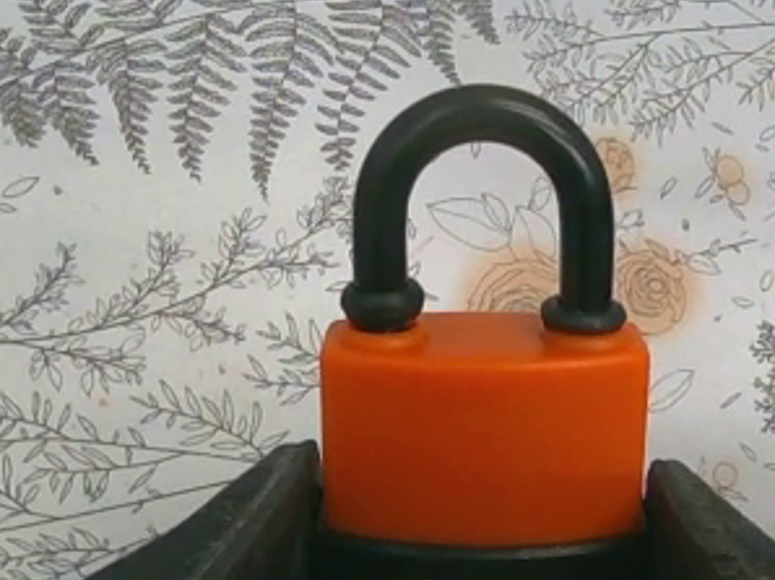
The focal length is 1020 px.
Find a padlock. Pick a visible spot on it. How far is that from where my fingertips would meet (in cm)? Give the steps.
Where the fingertips would meet: pixel (482, 484), depth ≈ 14.9 cm
Padlock: pixel (479, 430), depth ≈ 12.7 cm
Ahead = object depth - fingertip depth = 12.7 - 14.9 = -2.2 cm
Right of the fingertips ≈ 0.0 cm
Down from the fingertips ≈ -0.9 cm
Total distance = √(ahead² + right² + down²) = √((-2.2)² + 0.0² + (-0.9)²) = 2.4 cm
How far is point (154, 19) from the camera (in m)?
0.267
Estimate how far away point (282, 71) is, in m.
0.278
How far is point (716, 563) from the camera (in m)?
0.105
